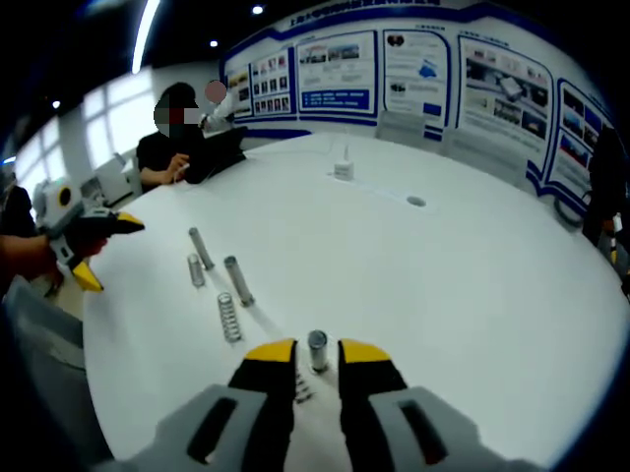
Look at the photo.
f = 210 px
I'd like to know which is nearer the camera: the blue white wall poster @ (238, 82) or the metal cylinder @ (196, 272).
the metal cylinder
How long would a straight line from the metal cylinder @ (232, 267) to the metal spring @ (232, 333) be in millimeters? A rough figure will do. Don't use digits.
sixty-four millimetres
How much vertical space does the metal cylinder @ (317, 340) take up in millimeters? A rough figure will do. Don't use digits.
fifty-seven millimetres
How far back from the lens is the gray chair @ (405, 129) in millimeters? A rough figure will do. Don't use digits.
one thousand four hundred ninety-one millimetres
